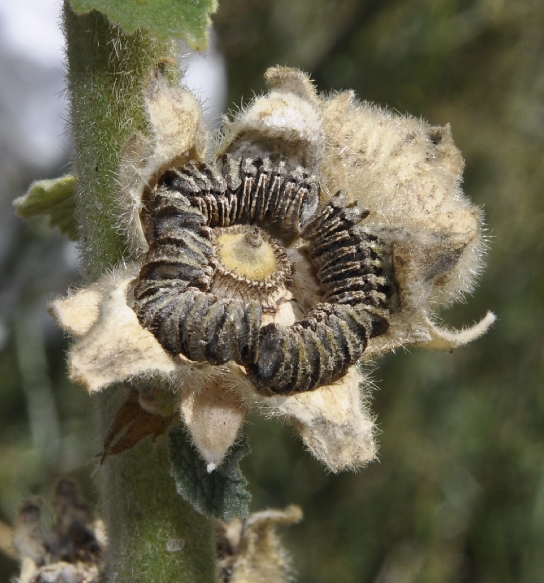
please estimate depth for the dried papery petal at column 407, row 209
Report lengths in inches. Answer in JSON.
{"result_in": 3.2}
Quick one: depth of the seed pod, in inches? Answer in JSON.
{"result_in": 2.8}
How much distance separates the camera from the surface at column 237, row 495, in inches? Answer in JSON.
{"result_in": 2.9}
Checking: how far is the seed pod center at column 249, row 265 from my camera right now, in inches? Answer in JSON.
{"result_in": 3.1}
What's the depth to the dried flower head at column 278, row 263, in inches? Answer in JSON.
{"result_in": 3.2}
